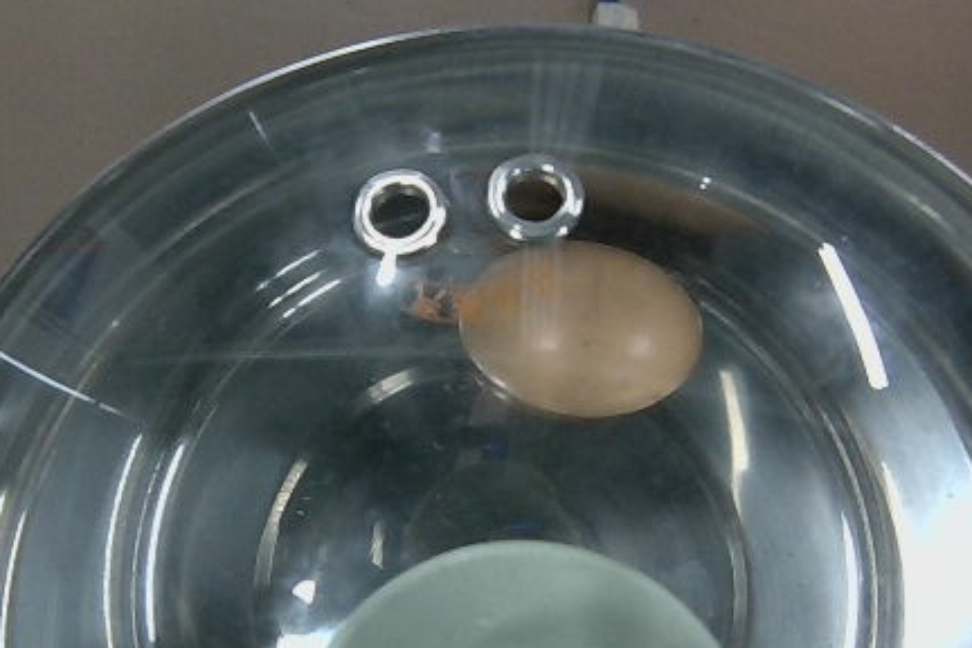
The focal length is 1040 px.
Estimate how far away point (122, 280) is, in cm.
19.9
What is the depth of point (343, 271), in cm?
23.4
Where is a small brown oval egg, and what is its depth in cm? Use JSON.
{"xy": [579, 327], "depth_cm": 24.3}
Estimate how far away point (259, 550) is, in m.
0.272
